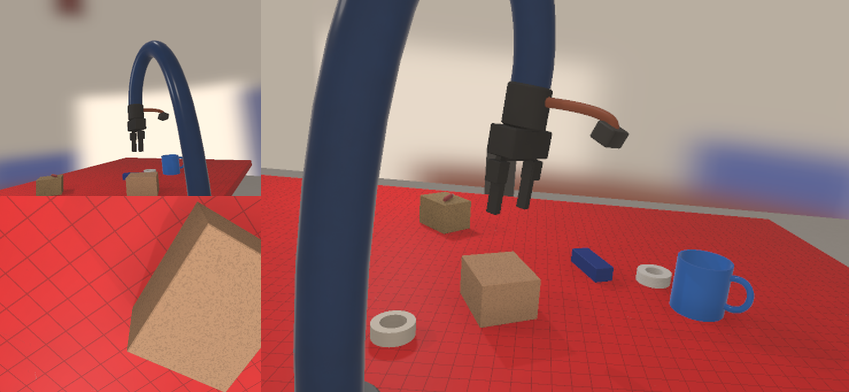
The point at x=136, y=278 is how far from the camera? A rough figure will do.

28 cm.

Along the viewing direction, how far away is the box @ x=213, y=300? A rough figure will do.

22 cm.

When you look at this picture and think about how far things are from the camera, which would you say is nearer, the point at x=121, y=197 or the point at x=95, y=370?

The point at x=121, y=197.

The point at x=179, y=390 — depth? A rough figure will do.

33 cm.

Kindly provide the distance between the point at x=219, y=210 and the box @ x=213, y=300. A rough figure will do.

8 cm.

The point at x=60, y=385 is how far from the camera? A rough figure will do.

34 cm.

